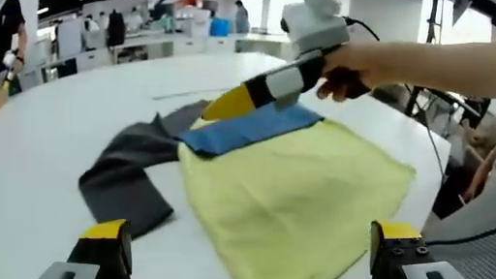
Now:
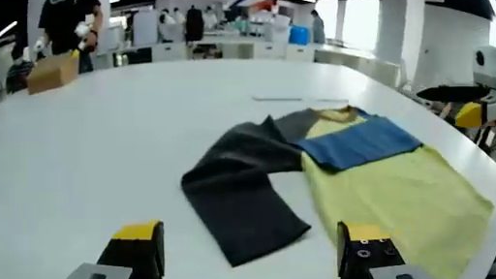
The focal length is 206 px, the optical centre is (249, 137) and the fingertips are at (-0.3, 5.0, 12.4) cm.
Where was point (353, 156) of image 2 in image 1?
[234, 140]
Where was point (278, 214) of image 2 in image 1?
[150, 201]
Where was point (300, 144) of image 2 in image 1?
[181, 136]
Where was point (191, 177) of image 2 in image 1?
[86, 177]
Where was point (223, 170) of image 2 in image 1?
[109, 168]
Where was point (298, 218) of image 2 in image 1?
[166, 203]
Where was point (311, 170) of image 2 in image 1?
[185, 159]
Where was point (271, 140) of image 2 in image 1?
[154, 136]
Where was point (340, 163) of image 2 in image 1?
[218, 148]
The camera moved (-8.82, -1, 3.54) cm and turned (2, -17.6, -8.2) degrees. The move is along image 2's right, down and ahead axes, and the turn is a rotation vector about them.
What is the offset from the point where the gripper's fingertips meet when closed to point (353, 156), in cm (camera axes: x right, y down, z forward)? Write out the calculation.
Match in image 1: (234, 140)
Lens distortion: too large to triangulate
Estimated depth ≈ 30.1 cm
Right of the camera ≈ 16.7 cm
Down from the camera ≈ 3.1 cm
Offset = (right, down, depth) - fingertips = (16.7, 3.1, 30.1) - (-0.3, 5.0, 12.4) = (17.0, -1.9, 17.7) cm
Between the fingers? no
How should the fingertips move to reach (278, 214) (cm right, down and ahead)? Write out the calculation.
Match in image 1: (150, 201)
Lens distortion: too large to triangulate
Estimated depth ≈ 20.4 cm
Right of the camera ≈ 3.1 cm
Down from the camera ≈ 8.1 cm
Offset = (right, down, depth) - fingertips = (3.1, 8.1, 20.4) - (-0.3, 5.0, 12.4) = (3.4, 3.1, 8.0) cm
Between the fingers? no
